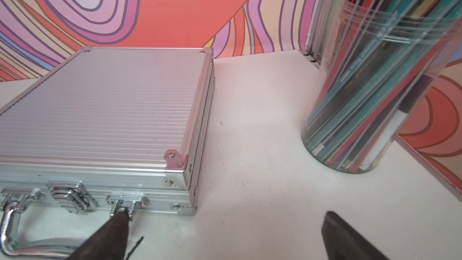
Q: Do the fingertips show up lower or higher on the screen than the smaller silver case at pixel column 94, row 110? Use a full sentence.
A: The fingertips are lower in the image.
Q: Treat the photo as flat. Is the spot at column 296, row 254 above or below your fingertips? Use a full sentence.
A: In the photo, the spot at column 296, row 254 is below the fingertips.
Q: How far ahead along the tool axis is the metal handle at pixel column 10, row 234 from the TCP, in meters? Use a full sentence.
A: In the gripper's forward direction, the gap from the tips to the metal handle at pixel column 10, row 234 measures 0.04 m.
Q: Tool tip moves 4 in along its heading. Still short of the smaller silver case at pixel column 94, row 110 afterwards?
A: Yes.
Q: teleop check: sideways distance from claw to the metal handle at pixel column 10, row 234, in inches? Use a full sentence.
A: Measured sideways from the fingers, the position of the metal handle at pixel column 10, row 234 is 7 in to the left.
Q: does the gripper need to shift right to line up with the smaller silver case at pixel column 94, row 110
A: No.
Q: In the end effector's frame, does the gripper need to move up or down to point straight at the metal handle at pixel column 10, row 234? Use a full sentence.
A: To aim directly at the metal handle at pixel column 10, row 234, the end effector must shift, in its own frame, down.
